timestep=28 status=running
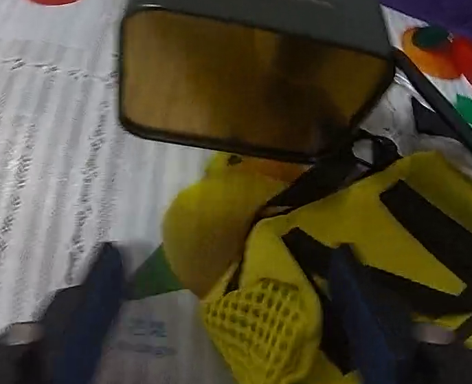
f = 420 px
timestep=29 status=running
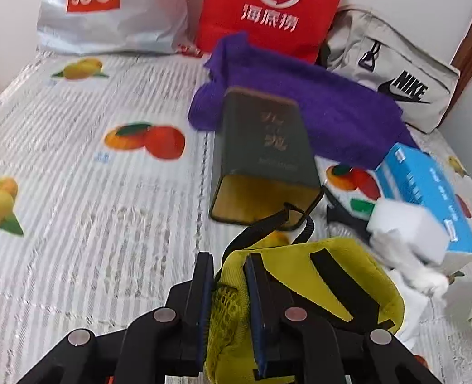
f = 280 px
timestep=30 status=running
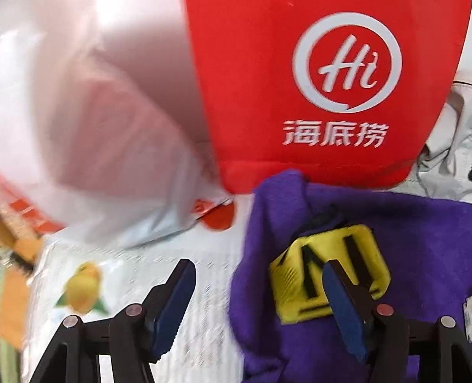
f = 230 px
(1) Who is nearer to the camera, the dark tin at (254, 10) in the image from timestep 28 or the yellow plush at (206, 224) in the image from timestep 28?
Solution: dark tin
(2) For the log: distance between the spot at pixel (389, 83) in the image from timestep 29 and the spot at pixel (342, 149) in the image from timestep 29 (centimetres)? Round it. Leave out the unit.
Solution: 27
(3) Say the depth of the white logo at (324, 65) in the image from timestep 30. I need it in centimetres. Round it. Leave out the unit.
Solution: 14
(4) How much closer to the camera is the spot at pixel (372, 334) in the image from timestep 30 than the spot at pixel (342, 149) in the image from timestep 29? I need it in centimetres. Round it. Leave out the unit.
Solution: 26
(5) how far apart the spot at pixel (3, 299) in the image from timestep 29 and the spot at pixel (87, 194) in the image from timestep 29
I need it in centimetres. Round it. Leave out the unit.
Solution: 11
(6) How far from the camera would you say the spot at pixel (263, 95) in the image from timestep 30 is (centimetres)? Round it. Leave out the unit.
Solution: 17
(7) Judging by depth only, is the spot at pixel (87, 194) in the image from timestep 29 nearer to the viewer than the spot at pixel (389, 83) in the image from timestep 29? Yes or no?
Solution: yes
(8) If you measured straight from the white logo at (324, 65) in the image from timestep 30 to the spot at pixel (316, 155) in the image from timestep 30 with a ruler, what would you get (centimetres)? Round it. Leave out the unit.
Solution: 9
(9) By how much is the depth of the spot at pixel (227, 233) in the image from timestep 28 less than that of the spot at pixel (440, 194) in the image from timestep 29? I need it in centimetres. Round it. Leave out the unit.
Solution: 12
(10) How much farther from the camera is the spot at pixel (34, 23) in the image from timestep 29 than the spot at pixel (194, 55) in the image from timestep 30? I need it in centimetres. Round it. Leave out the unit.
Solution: 26
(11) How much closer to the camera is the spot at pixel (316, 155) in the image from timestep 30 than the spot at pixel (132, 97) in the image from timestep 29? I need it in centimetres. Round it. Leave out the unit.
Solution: 10
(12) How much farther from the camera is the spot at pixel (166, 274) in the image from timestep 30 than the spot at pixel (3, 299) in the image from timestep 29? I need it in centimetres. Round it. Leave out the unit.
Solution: 8
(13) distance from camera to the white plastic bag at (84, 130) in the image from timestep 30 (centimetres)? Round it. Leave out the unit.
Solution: 12
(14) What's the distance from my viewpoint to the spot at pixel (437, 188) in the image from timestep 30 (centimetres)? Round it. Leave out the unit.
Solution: 22
